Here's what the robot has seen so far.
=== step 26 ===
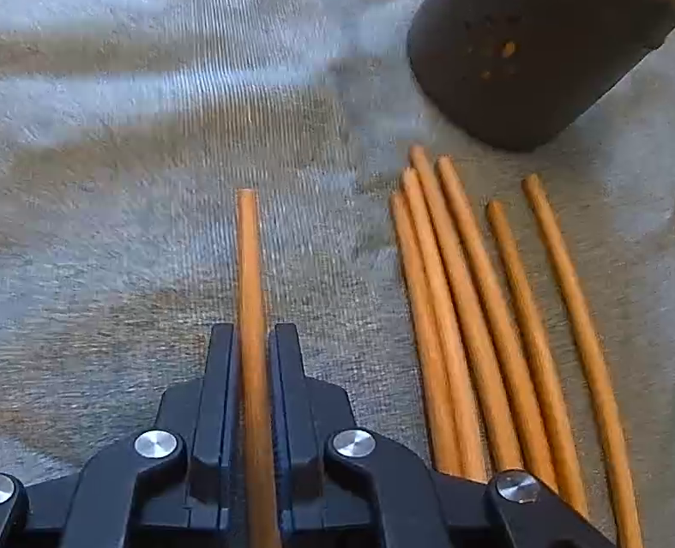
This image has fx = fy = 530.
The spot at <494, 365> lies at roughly 15 centimeters from the camera.
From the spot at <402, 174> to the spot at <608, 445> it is 12 centimeters.
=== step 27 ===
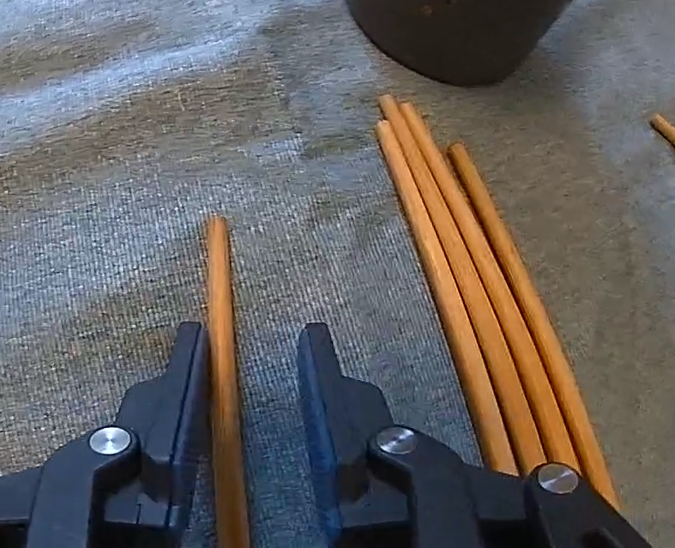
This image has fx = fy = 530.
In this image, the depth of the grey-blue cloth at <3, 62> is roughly 13 centimeters.
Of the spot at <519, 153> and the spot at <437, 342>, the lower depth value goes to the spot at <437, 342>.
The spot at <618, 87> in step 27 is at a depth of 19 centimeters.
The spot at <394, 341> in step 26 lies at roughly 15 centimeters from the camera.
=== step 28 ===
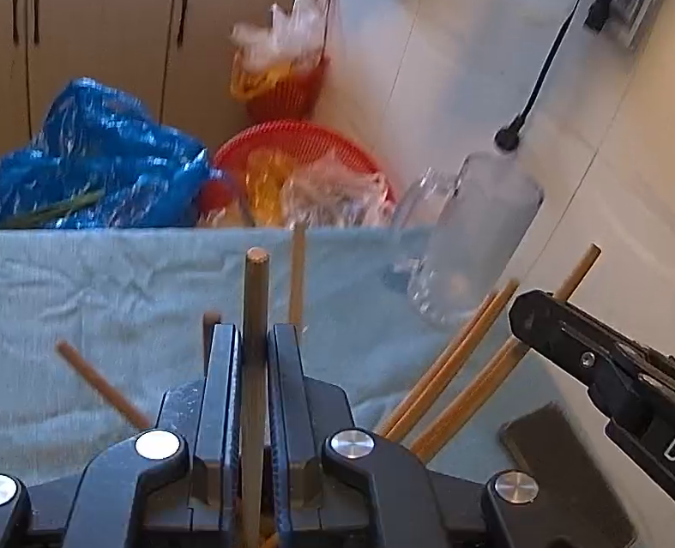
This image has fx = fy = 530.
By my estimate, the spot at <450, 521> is 8 centimeters from the camera.
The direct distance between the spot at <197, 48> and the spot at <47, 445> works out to 116 centimeters.
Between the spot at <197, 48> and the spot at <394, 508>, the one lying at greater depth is the spot at <197, 48>.
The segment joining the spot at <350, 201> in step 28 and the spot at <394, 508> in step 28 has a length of 82 centimeters.
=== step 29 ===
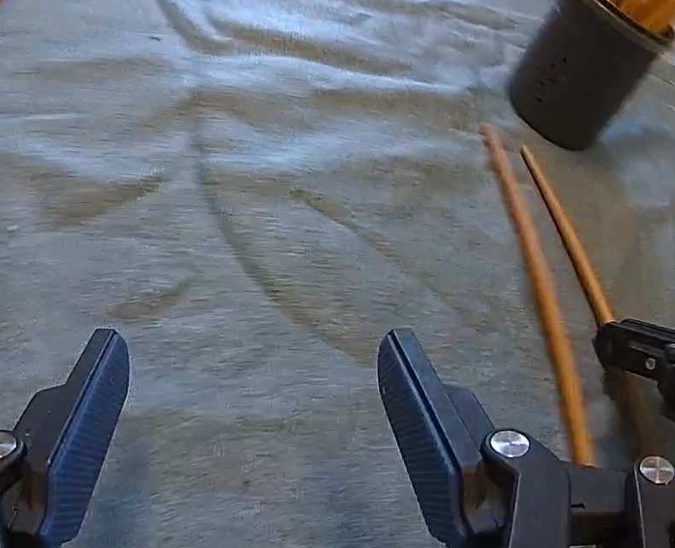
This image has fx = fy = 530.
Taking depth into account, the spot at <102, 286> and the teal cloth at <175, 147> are 8 centimeters apart.
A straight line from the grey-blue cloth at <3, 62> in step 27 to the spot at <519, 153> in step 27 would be 17 centimeters long.
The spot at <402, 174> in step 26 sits 17 centimeters from the camera.
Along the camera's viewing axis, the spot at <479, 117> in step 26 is 18 centimeters out.
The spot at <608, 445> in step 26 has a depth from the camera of 16 centimeters.
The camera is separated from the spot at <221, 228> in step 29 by 21 centimeters.
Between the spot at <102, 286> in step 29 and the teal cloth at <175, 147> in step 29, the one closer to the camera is the spot at <102, 286> in step 29.
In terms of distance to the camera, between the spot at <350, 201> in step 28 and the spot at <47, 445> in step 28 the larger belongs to the spot at <350, 201> in step 28.
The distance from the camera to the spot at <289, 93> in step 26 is 17 centimeters.
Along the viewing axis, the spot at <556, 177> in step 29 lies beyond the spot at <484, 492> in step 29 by 22 centimeters.
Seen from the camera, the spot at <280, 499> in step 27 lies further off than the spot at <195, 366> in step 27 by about 2 centimeters.
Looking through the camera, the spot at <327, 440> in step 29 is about 18 centimeters away.
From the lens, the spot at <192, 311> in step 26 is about 13 centimeters away.
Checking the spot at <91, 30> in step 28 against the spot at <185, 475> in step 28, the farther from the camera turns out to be the spot at <91, 30> in step 28.
